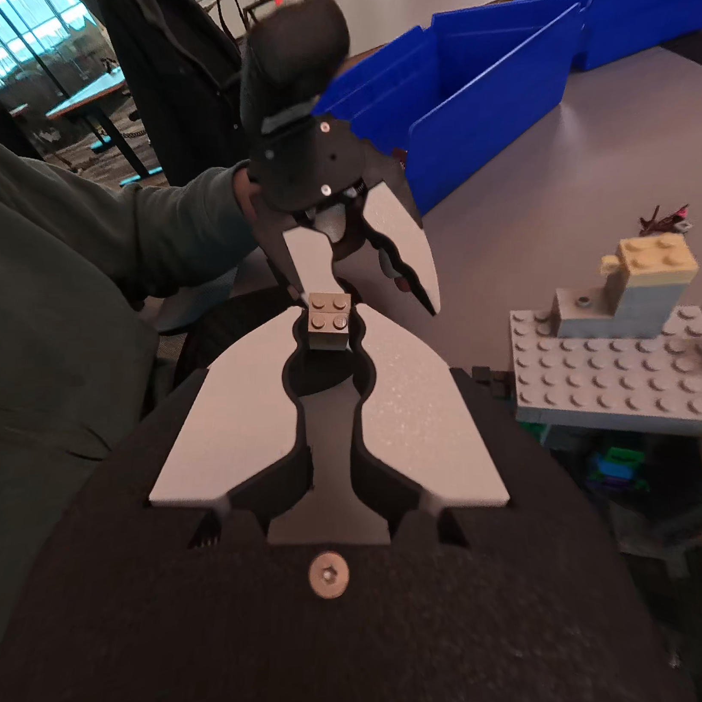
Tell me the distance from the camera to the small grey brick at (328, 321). 12.8 centimetres.
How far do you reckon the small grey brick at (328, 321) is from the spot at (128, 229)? 35.2 centimetres.
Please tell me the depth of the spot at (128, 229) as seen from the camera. 35.6 centimetres.
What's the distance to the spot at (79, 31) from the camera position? 385.3 centimetres.
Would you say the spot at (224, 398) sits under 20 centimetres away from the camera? Yes.
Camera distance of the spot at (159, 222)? 35.3 centimetres.
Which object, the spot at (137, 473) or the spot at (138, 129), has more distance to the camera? The spot at (138, 129).
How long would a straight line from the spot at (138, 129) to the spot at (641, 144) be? 445.9 centimetres.
